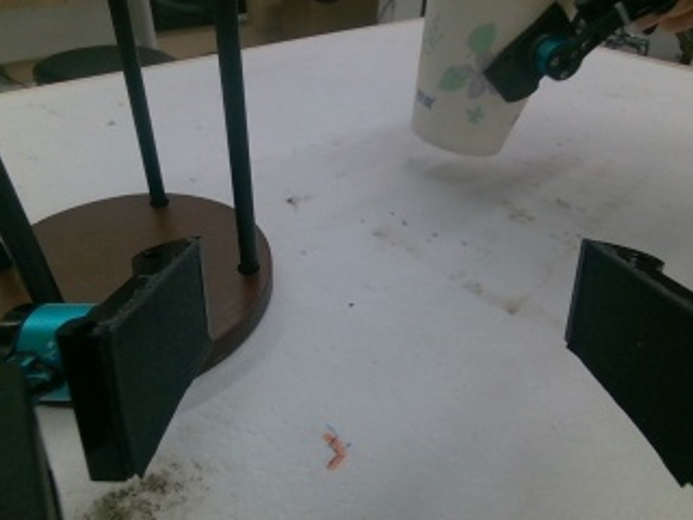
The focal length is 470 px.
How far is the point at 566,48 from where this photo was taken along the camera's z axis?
200 millimetres

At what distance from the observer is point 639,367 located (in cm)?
7.8

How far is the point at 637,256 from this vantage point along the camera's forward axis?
88 mm

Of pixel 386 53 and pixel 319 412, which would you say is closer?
pixel 319 412

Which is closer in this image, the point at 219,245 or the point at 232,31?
the point at 232,31

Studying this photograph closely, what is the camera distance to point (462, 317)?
7.12 inches

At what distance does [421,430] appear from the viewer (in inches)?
5.56

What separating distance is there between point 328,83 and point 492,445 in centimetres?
33.0

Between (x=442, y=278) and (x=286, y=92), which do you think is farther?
(x=286, y=92)

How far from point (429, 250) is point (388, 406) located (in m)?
0.087

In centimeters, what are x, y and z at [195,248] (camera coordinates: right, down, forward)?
(-3.1, -0.2, 9.7)

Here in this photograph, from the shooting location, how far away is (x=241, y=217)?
0.532ft

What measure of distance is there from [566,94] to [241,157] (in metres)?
0.363

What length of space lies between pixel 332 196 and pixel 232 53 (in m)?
0.120

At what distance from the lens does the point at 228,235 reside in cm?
19.6

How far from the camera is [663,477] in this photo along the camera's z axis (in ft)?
0.438

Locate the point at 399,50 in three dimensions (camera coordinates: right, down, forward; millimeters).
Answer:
(56, -220, 492)
